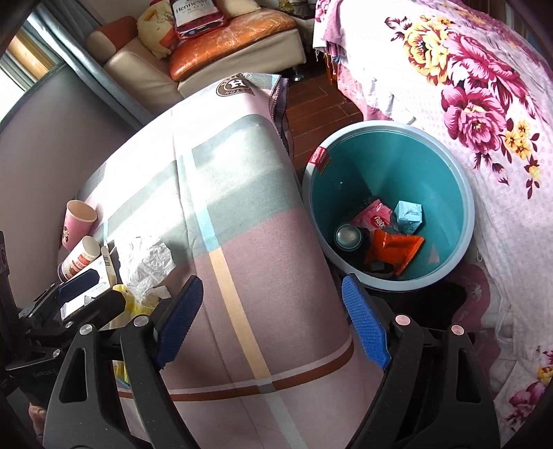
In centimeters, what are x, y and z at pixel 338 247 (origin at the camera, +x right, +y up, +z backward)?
(11.8, -4.4, -36.8)

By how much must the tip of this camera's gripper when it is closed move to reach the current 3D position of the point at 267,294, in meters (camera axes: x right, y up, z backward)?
(-0.006, -0.025, -0.046)

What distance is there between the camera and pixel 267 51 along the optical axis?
746mm

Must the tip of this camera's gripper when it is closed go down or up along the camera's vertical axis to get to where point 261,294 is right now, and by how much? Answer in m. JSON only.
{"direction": "down", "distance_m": 0.025}

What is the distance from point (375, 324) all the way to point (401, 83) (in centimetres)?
43.1

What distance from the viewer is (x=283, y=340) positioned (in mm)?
157

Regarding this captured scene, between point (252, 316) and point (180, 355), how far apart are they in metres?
0.099

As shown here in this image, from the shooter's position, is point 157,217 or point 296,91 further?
point 296,91

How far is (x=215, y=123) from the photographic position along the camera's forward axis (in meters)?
0.279

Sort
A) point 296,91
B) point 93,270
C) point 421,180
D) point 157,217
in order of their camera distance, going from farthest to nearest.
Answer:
point 296,91 > point 421,180 > point 157,217 > point 93,270

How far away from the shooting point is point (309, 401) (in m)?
0.129

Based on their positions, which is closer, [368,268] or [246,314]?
[246,314]

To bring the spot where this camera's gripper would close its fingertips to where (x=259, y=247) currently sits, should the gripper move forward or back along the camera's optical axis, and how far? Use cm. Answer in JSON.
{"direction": "forward", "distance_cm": 6.4}

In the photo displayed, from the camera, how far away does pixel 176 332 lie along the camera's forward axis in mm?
76

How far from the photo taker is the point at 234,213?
0.214m

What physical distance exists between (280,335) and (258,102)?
0.319m

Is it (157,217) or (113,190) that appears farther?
(113,190)

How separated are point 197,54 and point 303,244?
0.988m

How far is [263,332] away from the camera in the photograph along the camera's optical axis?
164mm

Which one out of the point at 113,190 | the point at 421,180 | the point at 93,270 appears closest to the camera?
the point at 93,270

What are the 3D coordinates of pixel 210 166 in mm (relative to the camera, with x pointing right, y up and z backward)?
(-77, 69, -249)

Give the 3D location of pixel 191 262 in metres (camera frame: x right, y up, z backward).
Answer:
(-0.086, -0.042, -0.211)

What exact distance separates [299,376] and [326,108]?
39.44 inches

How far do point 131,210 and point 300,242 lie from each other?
263mm

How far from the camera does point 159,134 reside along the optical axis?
0.324 meters

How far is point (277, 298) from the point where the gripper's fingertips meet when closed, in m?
0.051

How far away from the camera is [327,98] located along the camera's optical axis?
882 mm
